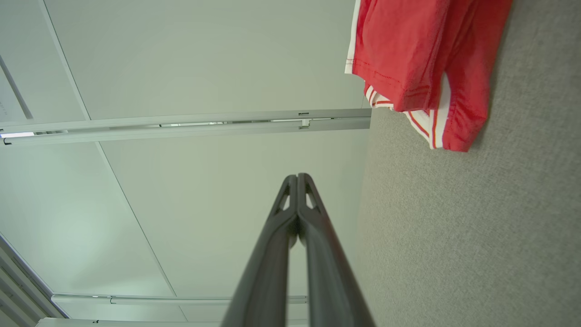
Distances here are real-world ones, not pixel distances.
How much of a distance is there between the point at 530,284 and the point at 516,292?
13mm

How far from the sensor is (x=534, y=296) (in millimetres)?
112

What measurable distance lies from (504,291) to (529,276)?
0.024 metres

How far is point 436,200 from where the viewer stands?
0.185 m

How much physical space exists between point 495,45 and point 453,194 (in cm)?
10.2

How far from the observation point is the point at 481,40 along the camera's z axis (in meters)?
0.112

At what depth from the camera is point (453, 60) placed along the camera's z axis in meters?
0.125

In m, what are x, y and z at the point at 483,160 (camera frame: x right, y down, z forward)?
(0.119, 0.000, 0.135)

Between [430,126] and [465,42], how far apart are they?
52mm

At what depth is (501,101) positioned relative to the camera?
4.62 inches

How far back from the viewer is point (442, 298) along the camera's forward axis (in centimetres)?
19.2

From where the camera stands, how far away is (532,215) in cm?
11.0

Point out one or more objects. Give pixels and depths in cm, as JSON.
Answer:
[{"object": "garment", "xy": [418, 55], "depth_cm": 11.9}]

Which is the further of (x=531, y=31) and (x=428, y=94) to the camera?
(x=428, y=94)

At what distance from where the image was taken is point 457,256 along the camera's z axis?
16.8 cm

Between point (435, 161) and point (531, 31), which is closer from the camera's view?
point (531, 31)

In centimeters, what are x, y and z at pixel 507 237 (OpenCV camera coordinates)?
(12.7, 4.5, 12.5)
